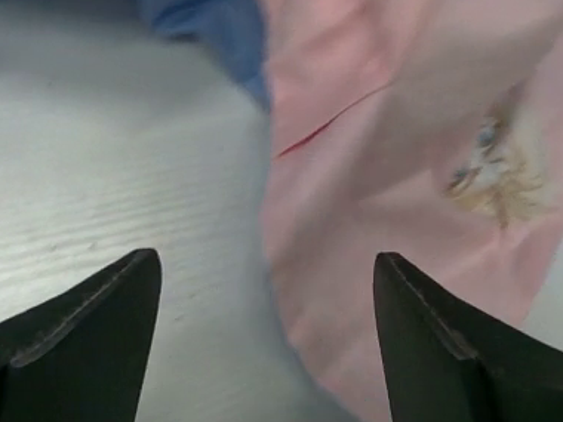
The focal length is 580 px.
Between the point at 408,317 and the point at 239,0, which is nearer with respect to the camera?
the point at 408,317

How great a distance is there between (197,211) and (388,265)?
0.115 metres

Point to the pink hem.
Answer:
(412, 218)

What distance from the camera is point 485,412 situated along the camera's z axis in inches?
2.74

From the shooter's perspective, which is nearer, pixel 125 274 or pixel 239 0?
pixel 125 274

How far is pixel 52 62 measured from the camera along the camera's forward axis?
0.762 ft

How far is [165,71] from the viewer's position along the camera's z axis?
242 mm

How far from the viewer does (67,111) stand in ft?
0.752

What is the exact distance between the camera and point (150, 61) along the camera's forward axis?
241 mm

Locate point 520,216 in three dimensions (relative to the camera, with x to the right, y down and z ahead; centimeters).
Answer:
(10.6, 0.3, 25.4)

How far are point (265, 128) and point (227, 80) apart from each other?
2.6 centimetres

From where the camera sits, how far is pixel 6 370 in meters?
0.075

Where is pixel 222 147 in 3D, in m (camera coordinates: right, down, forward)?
(-0.024, -0.026, 0.240)

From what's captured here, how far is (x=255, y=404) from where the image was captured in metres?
0.219

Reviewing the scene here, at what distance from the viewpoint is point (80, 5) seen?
241mm

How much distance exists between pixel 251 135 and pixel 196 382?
101 mm

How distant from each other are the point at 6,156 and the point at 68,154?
23 millimetres
